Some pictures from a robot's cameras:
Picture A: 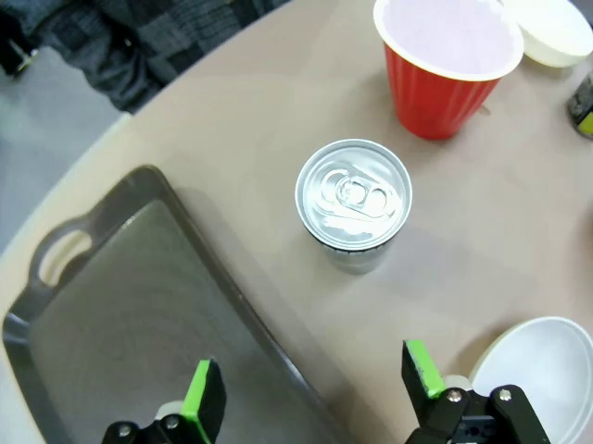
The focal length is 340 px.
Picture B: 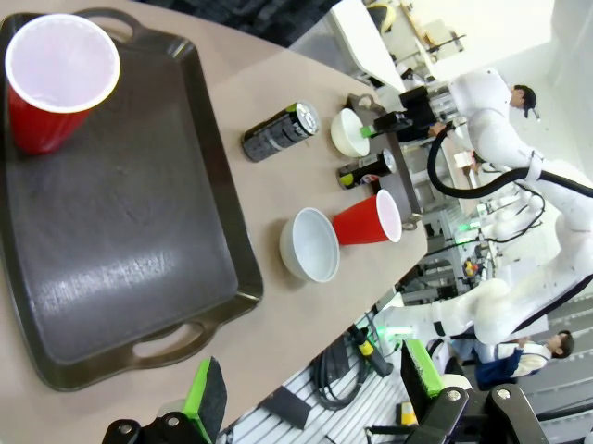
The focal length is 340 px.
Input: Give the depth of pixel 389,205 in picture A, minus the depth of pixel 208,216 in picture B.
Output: -243 millimetres.
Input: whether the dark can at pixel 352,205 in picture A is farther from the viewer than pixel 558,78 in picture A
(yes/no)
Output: No.
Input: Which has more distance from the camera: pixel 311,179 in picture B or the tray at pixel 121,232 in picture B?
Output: Pixel 311,179 in picture B.
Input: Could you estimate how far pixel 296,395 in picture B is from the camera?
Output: 638 millimetres.
